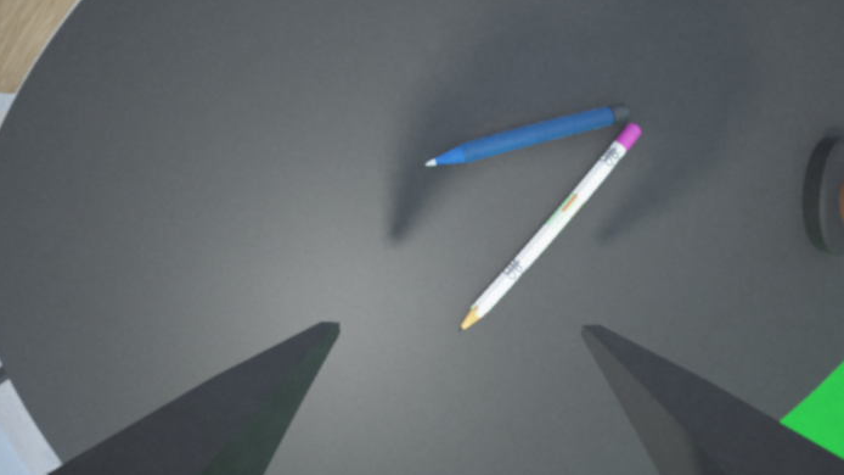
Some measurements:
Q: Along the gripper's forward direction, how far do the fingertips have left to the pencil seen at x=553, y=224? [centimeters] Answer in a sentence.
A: Along the tool axis, the pencil seen at x=553, y=224 sits beyond the tool tip by 4.5 centimeters.
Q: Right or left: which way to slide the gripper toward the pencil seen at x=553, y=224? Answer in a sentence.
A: Aligning the TCP with the pencil seen at x=553, y=224 requires a shift to the right.
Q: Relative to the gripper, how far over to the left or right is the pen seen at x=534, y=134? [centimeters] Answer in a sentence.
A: The side offset from the fingertips to the pen seen at x=534, y=134 works out to 3.4 centimeters right.
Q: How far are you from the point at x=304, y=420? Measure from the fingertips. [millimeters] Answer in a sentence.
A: Measured from the fingertips, the point at x=304, y=420 is 146 millimeters away.
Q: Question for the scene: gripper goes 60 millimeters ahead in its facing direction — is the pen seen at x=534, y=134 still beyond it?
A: Nope.
